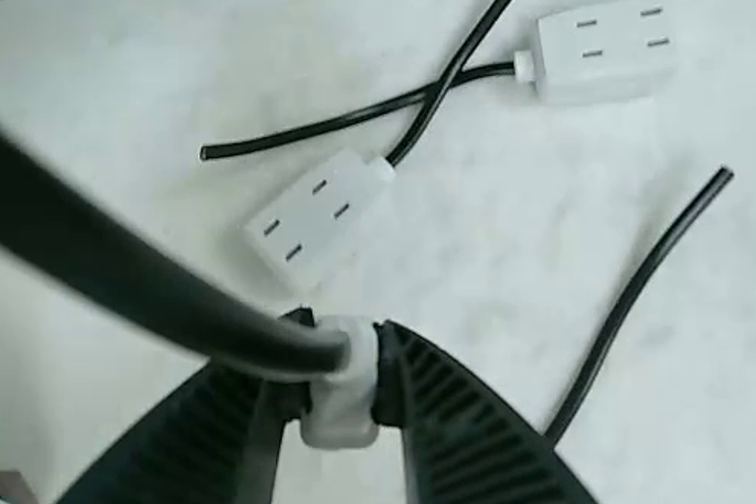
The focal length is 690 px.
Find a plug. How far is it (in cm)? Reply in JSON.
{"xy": [311, 226], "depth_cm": 25.3}
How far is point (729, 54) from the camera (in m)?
0.255
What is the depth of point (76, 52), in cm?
28.4
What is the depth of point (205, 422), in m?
0.101
